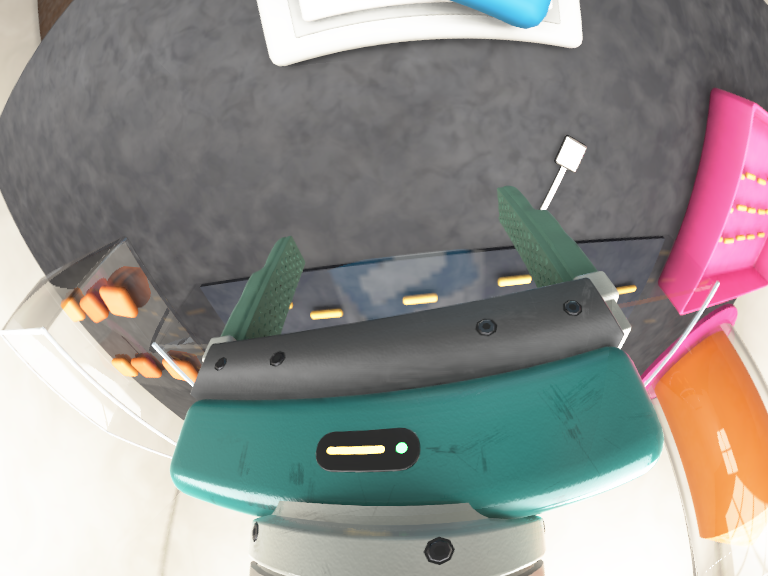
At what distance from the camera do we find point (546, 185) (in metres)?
0.31

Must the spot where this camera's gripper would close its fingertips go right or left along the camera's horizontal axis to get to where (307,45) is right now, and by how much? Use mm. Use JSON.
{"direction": "left", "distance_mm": 75}

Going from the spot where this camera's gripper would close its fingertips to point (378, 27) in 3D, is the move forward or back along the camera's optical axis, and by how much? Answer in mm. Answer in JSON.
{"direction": "forward", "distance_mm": 35}

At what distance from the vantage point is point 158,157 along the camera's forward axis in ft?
0.91

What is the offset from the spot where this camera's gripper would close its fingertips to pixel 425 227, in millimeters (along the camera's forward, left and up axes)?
(206, -47, 43)

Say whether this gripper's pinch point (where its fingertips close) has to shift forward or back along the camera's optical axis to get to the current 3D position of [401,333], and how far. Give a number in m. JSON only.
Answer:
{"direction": "back", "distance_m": 0.085}

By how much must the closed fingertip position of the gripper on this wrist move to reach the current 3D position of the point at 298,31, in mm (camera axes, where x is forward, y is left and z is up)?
(32, 82, 198)

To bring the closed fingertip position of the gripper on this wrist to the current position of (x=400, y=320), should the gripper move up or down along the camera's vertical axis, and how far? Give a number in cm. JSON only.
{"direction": "down", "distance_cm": 4.0}

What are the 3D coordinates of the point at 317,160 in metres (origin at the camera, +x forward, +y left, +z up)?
(0.299, 0.075, 0.143)

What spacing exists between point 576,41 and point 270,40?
0.980 ft

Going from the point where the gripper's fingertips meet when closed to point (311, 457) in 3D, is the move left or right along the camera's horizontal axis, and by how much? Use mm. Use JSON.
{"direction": "left", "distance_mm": 19}

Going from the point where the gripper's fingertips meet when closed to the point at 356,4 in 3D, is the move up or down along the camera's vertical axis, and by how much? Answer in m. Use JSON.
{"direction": "up", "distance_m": 0.206}

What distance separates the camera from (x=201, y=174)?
30.0 centimetres

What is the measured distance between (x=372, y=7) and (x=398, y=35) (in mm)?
37

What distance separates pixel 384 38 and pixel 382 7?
0.104ft

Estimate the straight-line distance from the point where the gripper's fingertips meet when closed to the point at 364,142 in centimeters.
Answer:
18.6

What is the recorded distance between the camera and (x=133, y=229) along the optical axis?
346 mm

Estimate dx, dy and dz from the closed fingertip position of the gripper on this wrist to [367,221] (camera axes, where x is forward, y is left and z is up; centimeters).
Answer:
(20.2, 2.6, 4.9)

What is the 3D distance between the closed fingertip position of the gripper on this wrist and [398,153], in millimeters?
184

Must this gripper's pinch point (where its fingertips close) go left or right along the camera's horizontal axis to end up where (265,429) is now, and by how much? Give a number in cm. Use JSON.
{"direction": "left", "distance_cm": 3.0}
